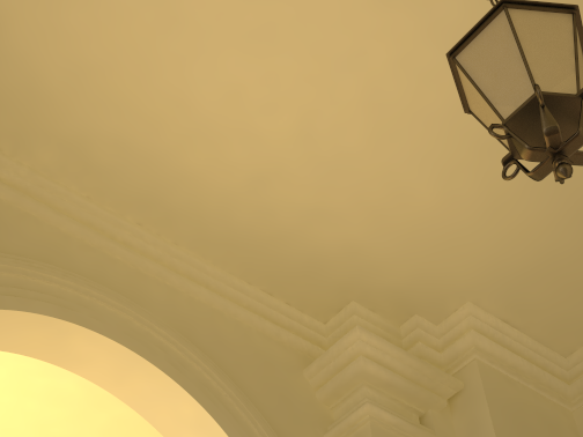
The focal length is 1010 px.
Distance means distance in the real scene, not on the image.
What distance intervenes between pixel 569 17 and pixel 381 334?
3.88m

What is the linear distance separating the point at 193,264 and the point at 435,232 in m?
1.57

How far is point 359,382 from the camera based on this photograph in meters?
6.60

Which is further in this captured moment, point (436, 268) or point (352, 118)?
point (436, 268)

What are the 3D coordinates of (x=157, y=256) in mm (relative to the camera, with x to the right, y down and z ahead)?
(-858, 241, 6459)

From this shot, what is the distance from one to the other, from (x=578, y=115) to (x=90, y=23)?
3.06m

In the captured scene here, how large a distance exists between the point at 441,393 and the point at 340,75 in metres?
2.36

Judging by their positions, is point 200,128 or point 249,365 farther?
point 249,365

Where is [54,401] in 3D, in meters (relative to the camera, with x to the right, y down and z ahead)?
(-1.83, 1.42, 7.64)

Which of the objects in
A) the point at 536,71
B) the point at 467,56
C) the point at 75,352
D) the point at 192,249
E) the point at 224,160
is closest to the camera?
the point at 536,71

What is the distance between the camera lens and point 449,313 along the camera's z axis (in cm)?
712

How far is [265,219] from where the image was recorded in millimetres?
6467

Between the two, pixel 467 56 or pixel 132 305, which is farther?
pixel 132 305

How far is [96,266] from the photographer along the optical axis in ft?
20.0

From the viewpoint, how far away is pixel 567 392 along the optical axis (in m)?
7.40

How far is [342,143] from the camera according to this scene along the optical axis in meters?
6.13

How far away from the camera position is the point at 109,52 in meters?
5.63

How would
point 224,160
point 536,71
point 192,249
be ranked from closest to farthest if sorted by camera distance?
point 536,71, point 224,160, point 192,249

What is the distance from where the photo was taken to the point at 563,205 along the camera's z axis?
6555 millimetres

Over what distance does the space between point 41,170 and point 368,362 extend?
2400mm

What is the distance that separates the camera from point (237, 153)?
20.1 ft

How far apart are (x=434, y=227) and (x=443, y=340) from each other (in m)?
0.98

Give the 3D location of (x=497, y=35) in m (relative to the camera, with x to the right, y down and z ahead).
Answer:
(0.67, -0.59, 3.44)
